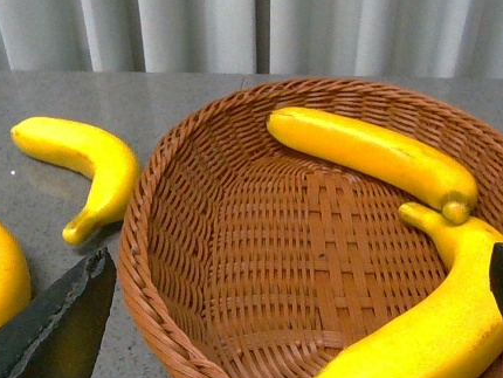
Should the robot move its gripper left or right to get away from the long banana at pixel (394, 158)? Left.
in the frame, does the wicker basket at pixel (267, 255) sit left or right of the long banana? Left.
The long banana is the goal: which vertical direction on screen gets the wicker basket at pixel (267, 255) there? Up.
